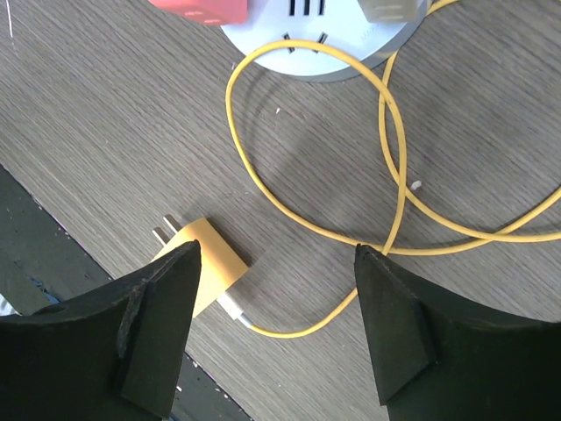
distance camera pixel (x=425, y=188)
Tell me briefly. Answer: About 167 mm from the camera.
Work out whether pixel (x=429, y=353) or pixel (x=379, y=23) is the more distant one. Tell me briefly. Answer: Pixel (x=379, y=23) is the more distant one.
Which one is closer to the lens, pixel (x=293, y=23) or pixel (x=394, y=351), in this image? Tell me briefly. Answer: Pixel (x=394, y=351) is closest.
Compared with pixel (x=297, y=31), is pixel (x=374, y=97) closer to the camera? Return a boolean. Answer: False
